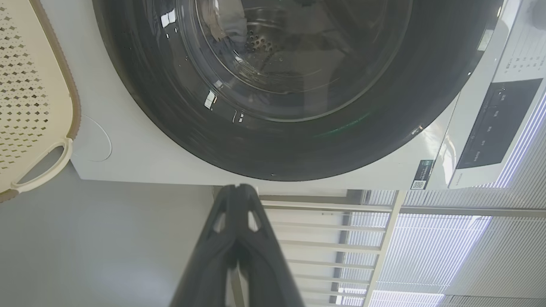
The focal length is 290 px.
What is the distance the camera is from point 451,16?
1.054ft

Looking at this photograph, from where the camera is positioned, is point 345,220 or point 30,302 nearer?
point 30,302

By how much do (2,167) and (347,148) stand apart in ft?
1.520

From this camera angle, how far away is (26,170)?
1.114 feet

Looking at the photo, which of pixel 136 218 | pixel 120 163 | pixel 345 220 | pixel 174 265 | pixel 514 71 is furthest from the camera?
pixel 345 220

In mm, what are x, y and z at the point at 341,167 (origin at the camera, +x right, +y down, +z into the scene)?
(98, 20, 435)

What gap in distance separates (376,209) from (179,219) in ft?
2.929

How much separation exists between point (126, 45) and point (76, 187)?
0.378m

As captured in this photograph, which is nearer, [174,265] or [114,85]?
[114,85]

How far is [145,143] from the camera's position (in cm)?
47.9

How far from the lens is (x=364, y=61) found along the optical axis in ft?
1.291

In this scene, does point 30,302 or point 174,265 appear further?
point 174,265

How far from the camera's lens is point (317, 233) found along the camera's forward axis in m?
1.602

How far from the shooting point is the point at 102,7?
1.023 feet

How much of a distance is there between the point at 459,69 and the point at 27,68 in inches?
21.72

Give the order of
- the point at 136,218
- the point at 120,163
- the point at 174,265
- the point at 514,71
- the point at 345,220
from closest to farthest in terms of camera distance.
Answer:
the point at 514,71
the point at 120,163
the point at 136,218
the point at 174,265
the point at 345,220

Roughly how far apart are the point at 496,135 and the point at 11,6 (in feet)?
2.171

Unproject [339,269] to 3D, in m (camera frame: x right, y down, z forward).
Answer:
(0.379, 0.667, 1.745)

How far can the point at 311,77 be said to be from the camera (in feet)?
1.397

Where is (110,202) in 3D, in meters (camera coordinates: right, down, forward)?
(-0.396, 0.120, 0.679)

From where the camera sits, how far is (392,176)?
1.575ft

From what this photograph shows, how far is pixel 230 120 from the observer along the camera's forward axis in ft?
1.400

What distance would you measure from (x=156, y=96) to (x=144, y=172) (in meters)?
0.198
